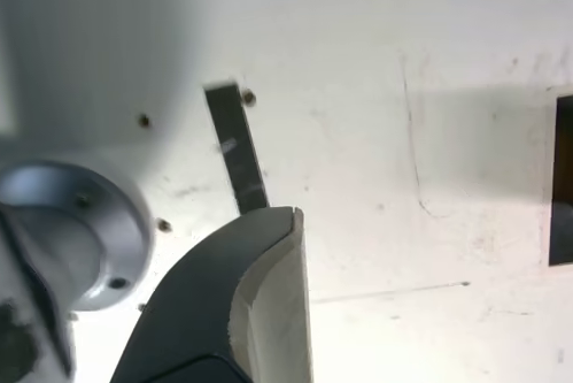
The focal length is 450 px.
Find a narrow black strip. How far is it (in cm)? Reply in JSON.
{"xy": [224, 98], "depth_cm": 25.6}
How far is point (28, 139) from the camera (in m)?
0.275
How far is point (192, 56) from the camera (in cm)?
24.7
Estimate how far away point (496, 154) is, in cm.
25.9
